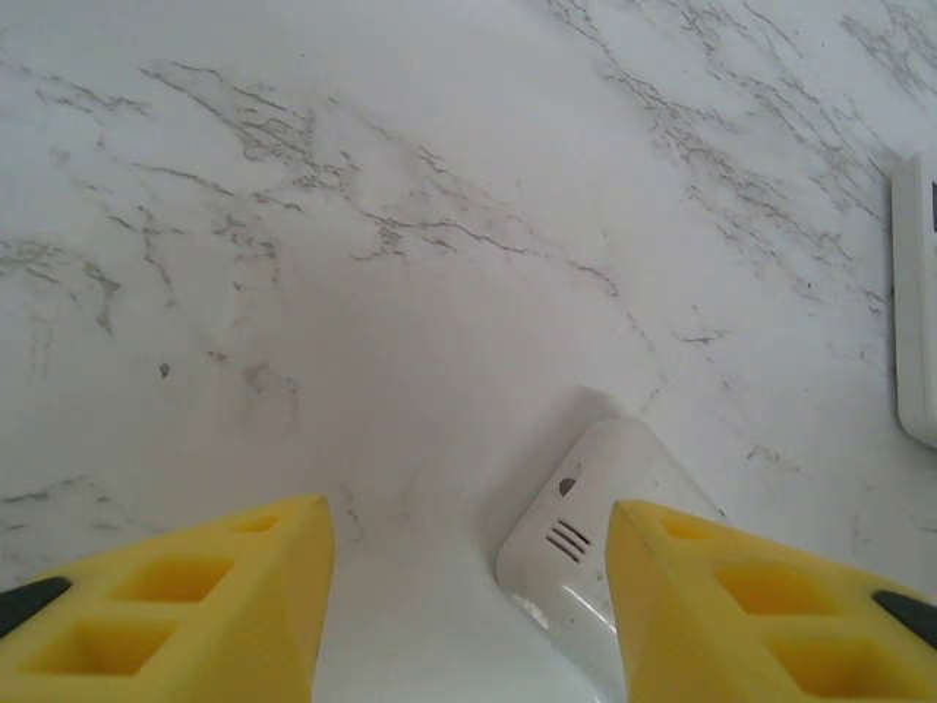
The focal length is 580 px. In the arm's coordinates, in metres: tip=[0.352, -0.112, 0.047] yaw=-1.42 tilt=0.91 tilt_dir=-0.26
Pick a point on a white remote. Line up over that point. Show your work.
White remote: at (923, 211)
Spot straight below the gripper: (396, 525)
Gap right in the image ≈ 0.219 m
Gap up in the image ≈ 0.126 m
Image right, in the arm's axes = (cos(yaw), sin(yaw)) = (cos(-1.42), sin(-1.42)) = (0.150, -0.989)
Image up, in the arm's axes = (-sin(yaw), cos(yaw)) = (0.989, 0.150)
Move = gap right × image right + gap up × image up = 0.219 × (0.150, -0.989) + 0.126 × (0.989, 0.150) = (0.157, -0.198) m
Target = tip + move = (0.352, -0.112) + (0.157, -0.198) = (0.509, -0.310) m
Length of the move = √(0.157² + (-0.198)²) = 0.253 m
Lined up to begin with (within 0.02 m)? 0.253 ≥ 0.02, so no
